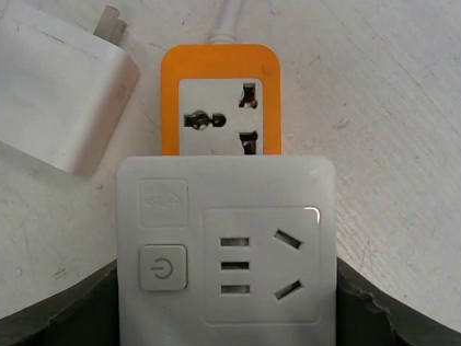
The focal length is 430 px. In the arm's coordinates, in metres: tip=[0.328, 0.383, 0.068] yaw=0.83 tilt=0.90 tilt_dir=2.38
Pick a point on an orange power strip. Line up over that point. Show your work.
Orange power strip: pixel (222, 112)
Going straight down, the gripper lands at: (231, 264)
Error right in the picture: about -0.004 m
Error up in the picture: about 0.058 m
Picture right, in the arm's axes = (cos(yaw), sin(yaw)) = (cos(0.83), sin(0.83)) = (0.675, 0.738)
Picture up, in the arm's axes = (-sin(yaw), cos(yaw)) = (-0.738, 0.675)
Move = error right * picture right + error up * picture up = -0.004 * (0.675, 0.738) + 0.058 * (-0.738, 0.675) = (-0.046, 0.036) m
Target = tip + move = (0.328, 0.383) + (-0.046, 0.036) = (0.282, 0.419) m
Length of the move = sqrt((-0.046)^2 + 0.036^2) = 0.058 m
Lined up before moving (within 0.02 m)? 0.058 >= 0.02, so no
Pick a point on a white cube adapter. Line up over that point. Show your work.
White cube adapter: pixel (228, 221)
Going straight down, the gripper lands at: (231, 264)
Error right in the picture: about 0.000 m
Error up in the picture: about 0.015 m
Picture right, in the arm's axes = (cos(yaw), sin(yaw)) = (cos(0.83), sin(0.83)) = (0.675, 0.738)
Picture up, in the arm's axes = (-sin(yaw), cos(yaw)) = (-0.738, 0.675)
Move = error right * picture right + error up * picture up = 0.000 * (0.675, 0.738) + 0.015 * (-0.738, 0.675) = (-0.011, 0.010) m
Target = tip + move = (0.328, 0.383) + (-0.011, 0.010) = (0.317, 0.393) m
Length of the move = sqrt((-0.011)^2 + 0.010^2) = 0.015 m
Lined up before moving (within 0.02 m)? 0.015 < 0.02, so yes
